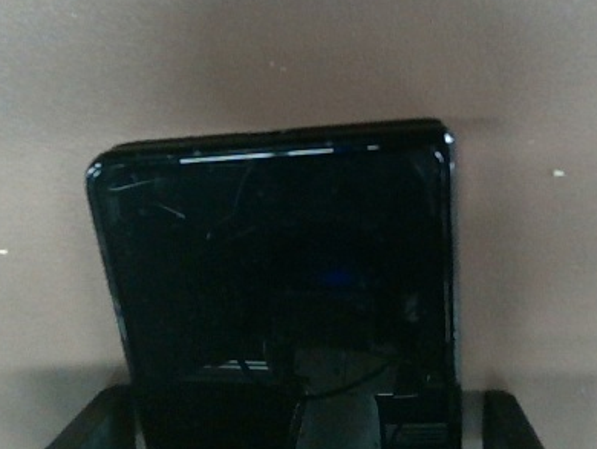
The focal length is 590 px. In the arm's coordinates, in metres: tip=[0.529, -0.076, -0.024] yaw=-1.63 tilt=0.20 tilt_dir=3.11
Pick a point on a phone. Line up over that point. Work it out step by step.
Phone: pixel (282, 328)
Where the gripper would land: (315, 406)
Offset right in the image ≈ -0.004 m
Offset up in the image ≈ 0.042 m
Image right, in the arm's axes = (cos(yaw), sin(yaw)) = (cos(-1.63), sin(-1.63)) = (-0.059, -0.998)
Image up, in the arm's axes = (-sin(yaw), cos(yaw)) = (0.998, -0.059)
Move = offset right × image right + offset up × image up = -0.004 × (-0.059, -0.998) + 0.042 × (0.998, -0.059) = (0.042, 0.002) m
New position = tip + move = (0.529, -0.076) + (0.042, 0.002) = (0.571, -0.074) m
Distance to move = √(0.042² + 0.002²) = 0.042 m
Lined up before moving (within 0.02 m)? 0.042 ≥ 0.02, so no
